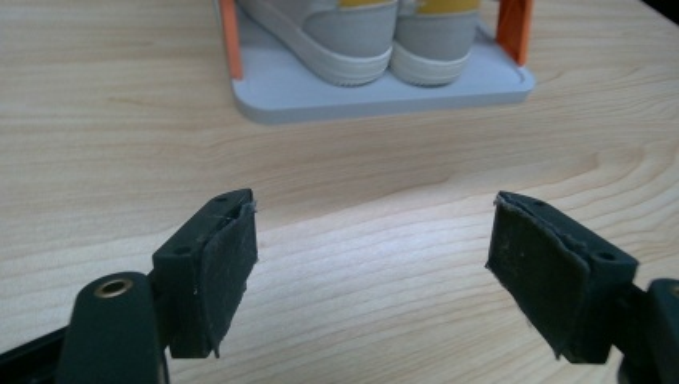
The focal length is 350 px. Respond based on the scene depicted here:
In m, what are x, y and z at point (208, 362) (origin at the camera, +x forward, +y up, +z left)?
(0.137, -0.068, 0.051)

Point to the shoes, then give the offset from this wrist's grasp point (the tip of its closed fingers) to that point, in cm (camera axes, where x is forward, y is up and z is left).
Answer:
(377, 37), offset (10.5, 10.4, -1.4)

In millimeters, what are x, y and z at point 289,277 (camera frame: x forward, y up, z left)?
(163, -41, 23)

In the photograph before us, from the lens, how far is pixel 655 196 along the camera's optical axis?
0.799ft

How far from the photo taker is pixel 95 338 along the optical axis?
0.052 meters

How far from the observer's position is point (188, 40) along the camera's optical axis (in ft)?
0.830

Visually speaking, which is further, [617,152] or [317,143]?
[617,152]

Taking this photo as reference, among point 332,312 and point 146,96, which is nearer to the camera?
point 332,312

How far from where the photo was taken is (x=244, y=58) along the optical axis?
23.7cm

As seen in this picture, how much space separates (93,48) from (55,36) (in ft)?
0.090

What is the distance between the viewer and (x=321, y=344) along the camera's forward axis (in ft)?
0.487

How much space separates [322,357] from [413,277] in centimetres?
6.0

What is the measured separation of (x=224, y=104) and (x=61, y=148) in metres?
0.090

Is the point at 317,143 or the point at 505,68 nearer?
the point at 317,143

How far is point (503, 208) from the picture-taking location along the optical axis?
0.289 ft

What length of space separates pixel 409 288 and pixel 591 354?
0.105m

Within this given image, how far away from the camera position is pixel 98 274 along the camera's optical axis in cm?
14.9

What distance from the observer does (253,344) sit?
5.66 inches
